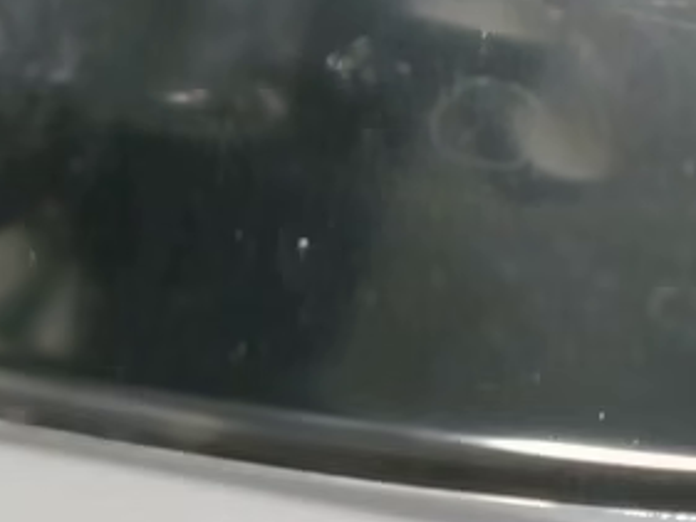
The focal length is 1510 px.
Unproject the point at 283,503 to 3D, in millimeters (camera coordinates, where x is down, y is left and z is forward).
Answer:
(26, 7, 162)

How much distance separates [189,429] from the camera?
152 millimetres

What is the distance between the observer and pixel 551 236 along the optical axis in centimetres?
16.6

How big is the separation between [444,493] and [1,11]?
0.224 ft

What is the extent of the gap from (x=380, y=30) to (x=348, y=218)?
0.023 metres

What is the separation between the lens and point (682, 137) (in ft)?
0.564

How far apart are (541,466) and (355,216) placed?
3.3 cm

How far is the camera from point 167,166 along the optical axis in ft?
0.521

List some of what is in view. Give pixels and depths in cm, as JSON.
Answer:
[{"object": "shiny pan", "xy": [632, 92], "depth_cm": 17.2}]

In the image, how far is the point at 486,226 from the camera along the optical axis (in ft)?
0.540

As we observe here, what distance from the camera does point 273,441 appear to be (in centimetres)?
15.3

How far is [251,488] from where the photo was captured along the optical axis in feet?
0.529

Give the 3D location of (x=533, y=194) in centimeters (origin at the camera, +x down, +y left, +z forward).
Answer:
(-0.7, -2.1, 16.7)

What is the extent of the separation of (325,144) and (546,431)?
0.039m

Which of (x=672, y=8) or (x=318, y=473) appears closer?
(x=318, y=473)

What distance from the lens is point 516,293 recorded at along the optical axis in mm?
163
